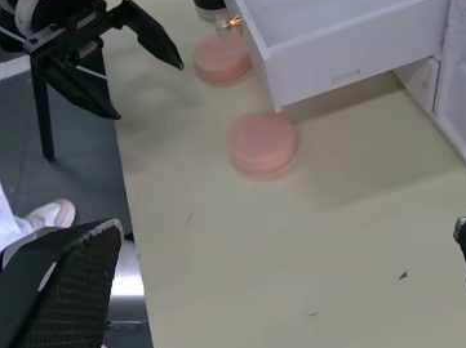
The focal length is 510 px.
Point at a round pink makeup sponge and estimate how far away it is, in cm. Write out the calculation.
Position in the image: (262, 137)
Edges: (227, 143), (294, 143)
Size in pixels = 294 - 227 = 67 px
True size ≈ 5.1 cm
Distance from the camera = focal length * true size / size in pixels = 510 * 5.1 / 67 = 38.8 cm
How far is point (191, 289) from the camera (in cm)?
33.1
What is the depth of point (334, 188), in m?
0.362
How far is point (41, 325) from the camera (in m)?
0.066
